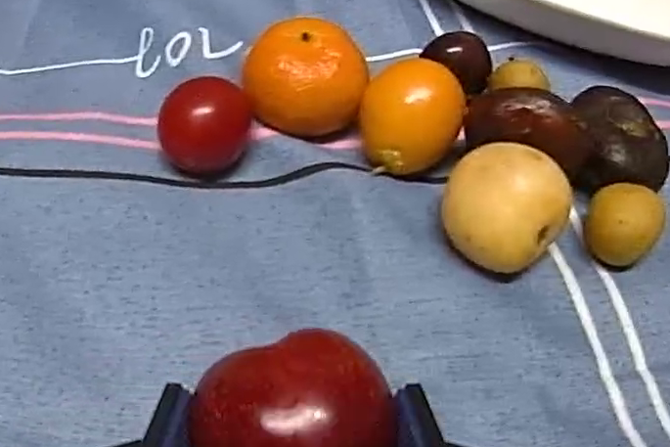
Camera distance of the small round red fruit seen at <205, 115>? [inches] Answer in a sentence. The camera sees the small round red fruit seen at <205, 115> at a depth of 7.4 in.
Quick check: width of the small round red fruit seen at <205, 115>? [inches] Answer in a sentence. The true width of the small round red fruit seen at <205, 115> is 1.2 in.
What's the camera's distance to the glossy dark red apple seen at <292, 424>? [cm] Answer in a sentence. The camera sees the glossy dark red apple seen at <292, 424> at a depth of 10.2 cm.
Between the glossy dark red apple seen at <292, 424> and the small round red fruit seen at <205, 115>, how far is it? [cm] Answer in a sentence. The segment joining the small round red fruit seen at <205, 115> and the glossy dark red apple seen at <292, 424> has a length of 11.5 cm.
